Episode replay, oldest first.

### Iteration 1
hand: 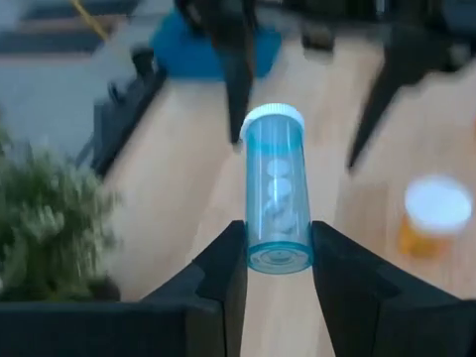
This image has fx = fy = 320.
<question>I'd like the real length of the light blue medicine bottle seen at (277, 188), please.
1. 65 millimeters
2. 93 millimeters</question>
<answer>1.</answer>
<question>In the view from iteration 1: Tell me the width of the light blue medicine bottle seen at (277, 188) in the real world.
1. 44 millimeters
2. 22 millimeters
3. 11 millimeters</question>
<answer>2.</answer>
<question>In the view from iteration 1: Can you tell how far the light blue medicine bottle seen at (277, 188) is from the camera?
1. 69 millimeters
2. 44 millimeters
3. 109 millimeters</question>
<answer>3.</answer>

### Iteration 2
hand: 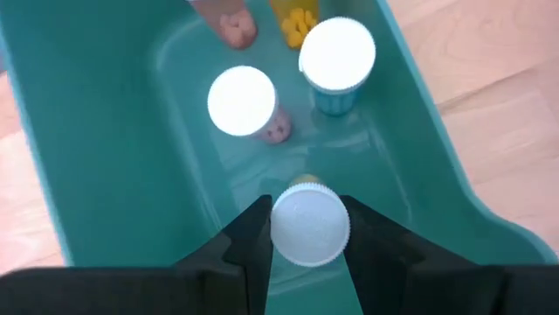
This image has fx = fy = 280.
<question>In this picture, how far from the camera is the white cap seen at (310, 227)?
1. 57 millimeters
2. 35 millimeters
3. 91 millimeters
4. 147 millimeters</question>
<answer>3.</answer>
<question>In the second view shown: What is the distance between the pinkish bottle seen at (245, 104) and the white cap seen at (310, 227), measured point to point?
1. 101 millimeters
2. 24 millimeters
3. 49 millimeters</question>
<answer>3.</answer>
